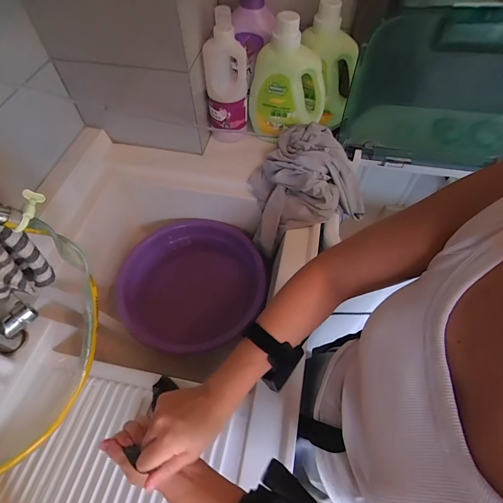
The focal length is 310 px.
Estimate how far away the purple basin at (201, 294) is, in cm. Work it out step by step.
Edge pixels: (115, 285), (268, 285)
Physical size ≈ 36.0 cm
Size in pixels = 268 - 115 = 153 px
Distance = focal length · physical size / size in pixels = 310 · 36.0 / 153 = 72.9 cm
